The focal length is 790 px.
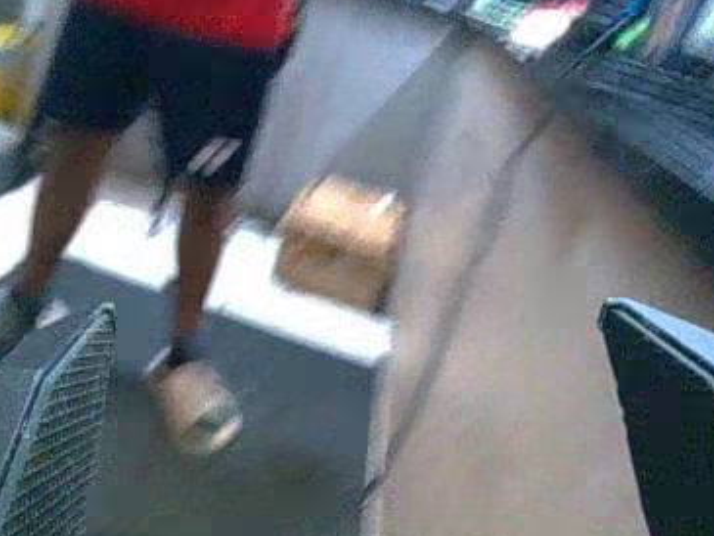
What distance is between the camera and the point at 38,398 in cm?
8.0

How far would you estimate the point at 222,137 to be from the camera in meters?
1.166

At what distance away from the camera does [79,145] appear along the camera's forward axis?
1.188 meters

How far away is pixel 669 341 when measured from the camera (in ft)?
0.323

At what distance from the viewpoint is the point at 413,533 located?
3.241 ft

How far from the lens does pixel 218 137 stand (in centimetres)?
116.6

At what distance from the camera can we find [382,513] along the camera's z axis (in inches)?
48.86

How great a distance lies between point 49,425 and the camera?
0.081 meters
